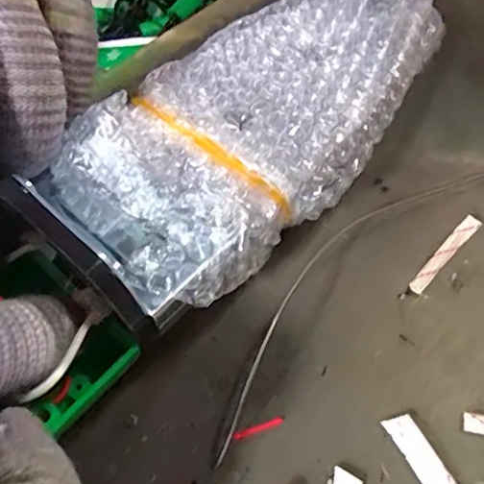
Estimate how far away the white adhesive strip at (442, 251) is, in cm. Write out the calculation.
Opposite edges: (476, 218), (409, 293)
True size ≈ 3.2 cm
Size in pixels = √((476 − 409)² + (293 − 218)²) = 101 px
Focal length ≈ 530 px
Depth = focal length × true size / size in pixels = 530 × 3.2 / 101 = 16.8 cm
